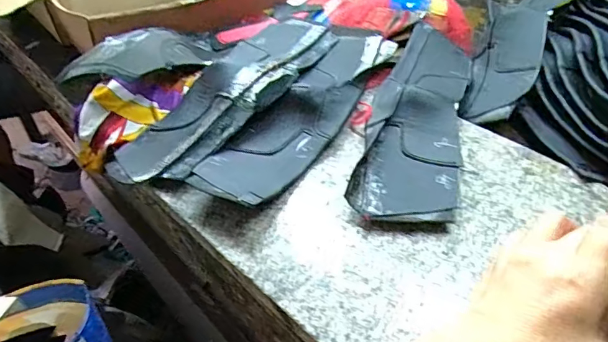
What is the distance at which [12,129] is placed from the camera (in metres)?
1.451

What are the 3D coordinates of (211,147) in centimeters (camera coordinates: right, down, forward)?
(-8.6, -2.2, 43.5)

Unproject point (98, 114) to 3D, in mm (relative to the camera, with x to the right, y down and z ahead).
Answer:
(-229, -63, 527)

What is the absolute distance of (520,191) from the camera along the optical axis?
39.6cm

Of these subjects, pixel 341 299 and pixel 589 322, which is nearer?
pixel 589 322

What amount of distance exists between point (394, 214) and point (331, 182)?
0.234ft

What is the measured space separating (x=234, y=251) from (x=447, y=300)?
158 mm

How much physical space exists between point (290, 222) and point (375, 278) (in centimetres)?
8.4

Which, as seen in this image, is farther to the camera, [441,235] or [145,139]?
[145,139]

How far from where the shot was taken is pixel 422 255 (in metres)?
0.351

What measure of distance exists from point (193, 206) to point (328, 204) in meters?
0.115

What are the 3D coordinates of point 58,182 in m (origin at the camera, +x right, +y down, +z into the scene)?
(-0.821, 0.039, 1.583)

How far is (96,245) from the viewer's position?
4.179 ft

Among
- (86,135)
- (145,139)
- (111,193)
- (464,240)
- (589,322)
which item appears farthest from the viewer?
(111,193)

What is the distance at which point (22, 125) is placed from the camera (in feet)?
4.963

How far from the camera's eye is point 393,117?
456 millimetres

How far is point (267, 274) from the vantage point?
0.344 meters

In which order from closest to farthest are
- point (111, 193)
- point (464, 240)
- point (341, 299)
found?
point (341, 299)
point (464, 240)
point (111, 193)

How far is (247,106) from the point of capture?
17.98 inches

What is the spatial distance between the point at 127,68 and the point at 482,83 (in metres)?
0.389

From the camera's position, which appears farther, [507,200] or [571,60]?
[571,60]

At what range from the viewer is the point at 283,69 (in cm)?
50.1

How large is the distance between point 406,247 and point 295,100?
0.196m
